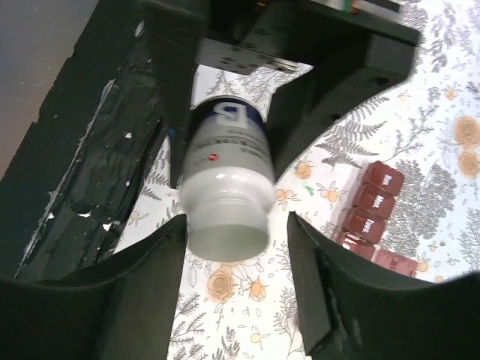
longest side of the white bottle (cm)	9
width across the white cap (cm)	4
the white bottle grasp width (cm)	5
